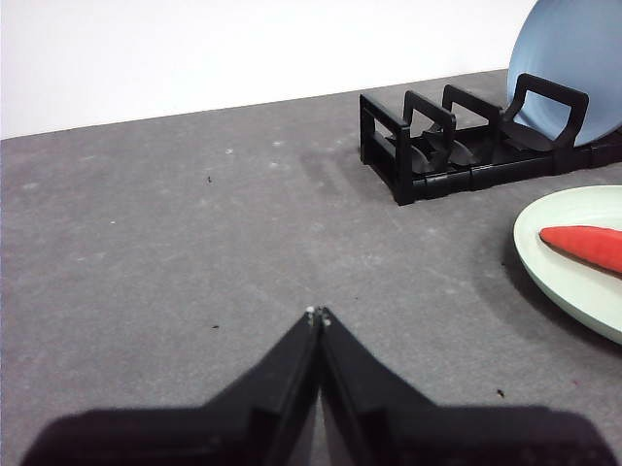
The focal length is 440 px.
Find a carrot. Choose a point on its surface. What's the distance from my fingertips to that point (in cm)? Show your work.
Where the fingertips would meet: pixel (318, 322), depth ≈ 13.3 cm
Carrot: pixel (597, 245), depth ≈ 31.6 cm
Ahead = object depth − fingertip depth = 31.6 − 13.3 = 18.3 cm
Right of the fingertips ≈ 19.9 cm
Down from the fingertips ≈ -1.9 cm
Distance = √(ahead² + right² + down²) = √(18.3² + 19.9² + (-1.9)²) = 27.1 cm
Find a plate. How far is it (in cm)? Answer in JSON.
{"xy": [586, 291], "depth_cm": 30.4}
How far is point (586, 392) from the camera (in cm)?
24.1
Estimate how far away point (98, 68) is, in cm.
66.6
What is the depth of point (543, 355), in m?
0.265
